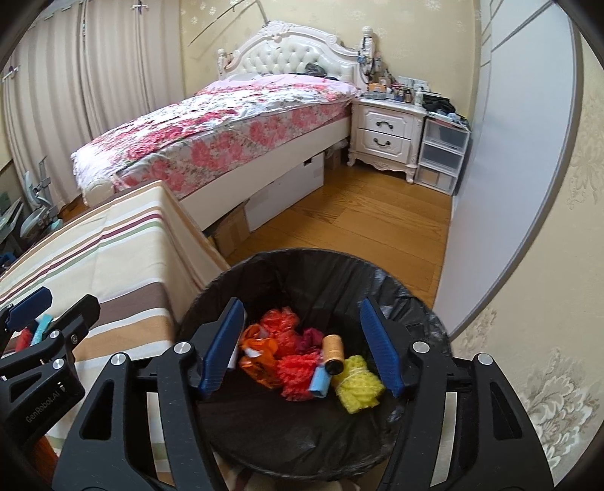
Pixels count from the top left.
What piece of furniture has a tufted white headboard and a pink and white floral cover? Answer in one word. Bed
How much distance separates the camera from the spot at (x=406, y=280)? 93.6 cm
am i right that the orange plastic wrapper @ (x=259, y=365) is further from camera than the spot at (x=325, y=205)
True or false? false
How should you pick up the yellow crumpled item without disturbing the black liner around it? Close your fingers gently on the yellow item alone and lift it straight up, keeping clear of the liner.
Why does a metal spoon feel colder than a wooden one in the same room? Metal conducts heat away from your hand faster than wood does.
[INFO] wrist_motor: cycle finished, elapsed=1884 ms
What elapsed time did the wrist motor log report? 1884 ms
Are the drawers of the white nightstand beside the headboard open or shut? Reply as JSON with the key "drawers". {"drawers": "shut"}
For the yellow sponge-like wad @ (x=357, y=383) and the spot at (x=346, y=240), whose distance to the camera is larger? the spot at (x=346, y=240)
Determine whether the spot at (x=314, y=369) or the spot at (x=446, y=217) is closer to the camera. the spot at (x=314, y=369)
